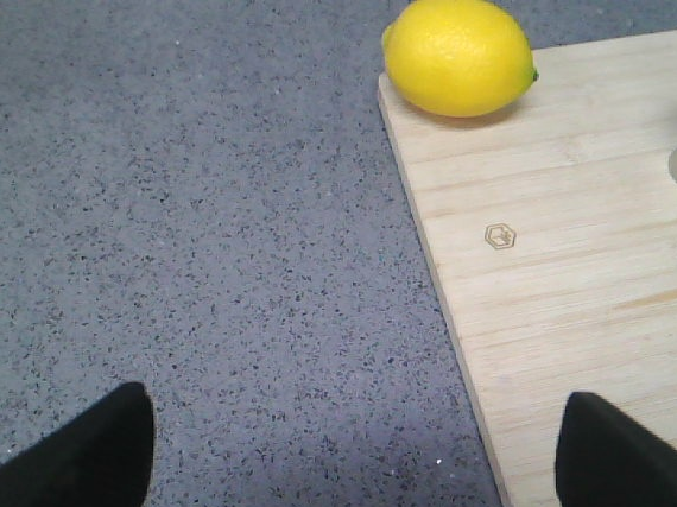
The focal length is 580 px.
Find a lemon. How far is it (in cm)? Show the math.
Location: (459, 59)
Opposite edges: (385, 58), (532, 58)
Apparent size = 532 - 385 = 147 px
Physical size ~ 8.2 cm
Depth = focal length * physical size / apparent size = 580 * 8.2 / 147 = 32.4 cm
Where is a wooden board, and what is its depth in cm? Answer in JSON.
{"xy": [588, 276], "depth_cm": 31.1}
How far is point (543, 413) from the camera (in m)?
0.27
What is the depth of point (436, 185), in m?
0.34
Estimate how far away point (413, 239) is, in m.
0.34
